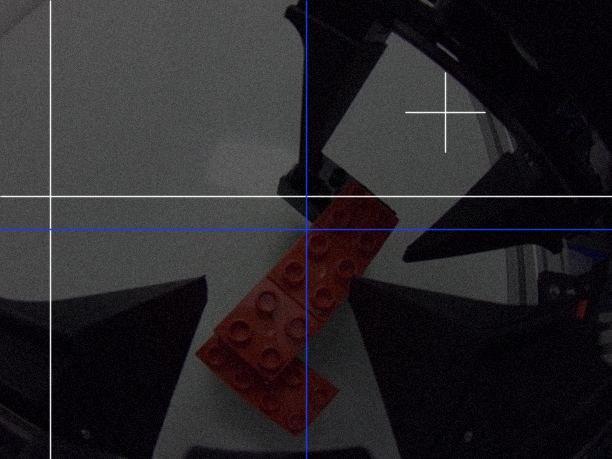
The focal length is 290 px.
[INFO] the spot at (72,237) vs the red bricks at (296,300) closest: The red bricks at (296,300).
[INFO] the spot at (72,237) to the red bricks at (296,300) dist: 183 millimetres.
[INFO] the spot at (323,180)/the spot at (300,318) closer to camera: The spot at (300,318).
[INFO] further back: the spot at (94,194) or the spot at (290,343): The spot at (94,194).
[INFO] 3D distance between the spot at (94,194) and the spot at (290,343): 190 millimetres.
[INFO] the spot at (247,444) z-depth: 150 millimetres.
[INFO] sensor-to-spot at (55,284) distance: 153 millimetres.
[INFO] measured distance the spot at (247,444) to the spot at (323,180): 175 millimetres.
